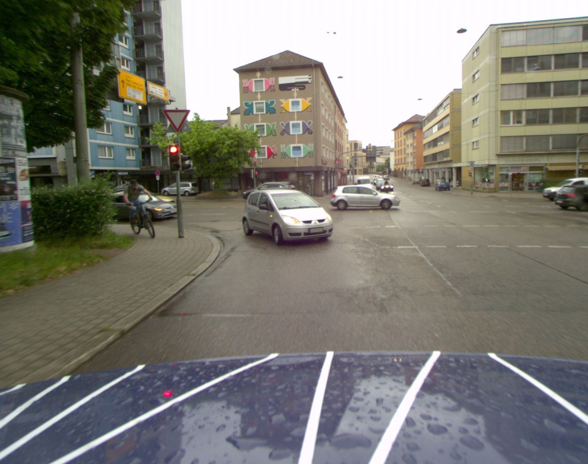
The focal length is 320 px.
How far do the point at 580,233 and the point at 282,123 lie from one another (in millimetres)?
33422

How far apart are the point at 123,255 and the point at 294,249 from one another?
170 inches

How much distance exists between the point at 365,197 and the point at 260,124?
2520 centimetres

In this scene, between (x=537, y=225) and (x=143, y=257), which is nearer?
(x=143, y=257)

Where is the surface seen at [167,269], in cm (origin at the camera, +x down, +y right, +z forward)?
(75, -262, 722)

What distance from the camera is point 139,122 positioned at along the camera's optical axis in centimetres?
4223

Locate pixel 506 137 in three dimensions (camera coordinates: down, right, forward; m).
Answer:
(-10.72, 24.59, 32.57)

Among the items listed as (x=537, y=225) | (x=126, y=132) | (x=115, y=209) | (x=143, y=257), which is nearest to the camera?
(x=143, y=257)

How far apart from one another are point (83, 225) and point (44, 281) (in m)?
2.90

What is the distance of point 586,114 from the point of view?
30537 millimetres

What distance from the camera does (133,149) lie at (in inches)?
1654

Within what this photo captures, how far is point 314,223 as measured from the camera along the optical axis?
8595mm

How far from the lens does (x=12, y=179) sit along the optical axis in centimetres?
675

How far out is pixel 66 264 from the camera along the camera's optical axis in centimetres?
720

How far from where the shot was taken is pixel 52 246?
882 centimetres

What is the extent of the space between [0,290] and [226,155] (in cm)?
2733

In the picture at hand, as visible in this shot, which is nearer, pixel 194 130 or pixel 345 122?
pixel 194 130

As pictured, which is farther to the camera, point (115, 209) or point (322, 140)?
point (322, 140)

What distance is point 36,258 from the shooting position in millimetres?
7273

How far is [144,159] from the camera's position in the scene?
46.6 metres

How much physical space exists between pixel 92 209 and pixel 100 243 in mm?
945

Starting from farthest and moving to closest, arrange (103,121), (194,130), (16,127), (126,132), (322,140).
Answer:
(126,132) > (322,140) > (194,130) > (103,121) > (16,127)

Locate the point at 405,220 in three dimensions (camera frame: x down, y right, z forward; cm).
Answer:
(-49, 494, 1334)
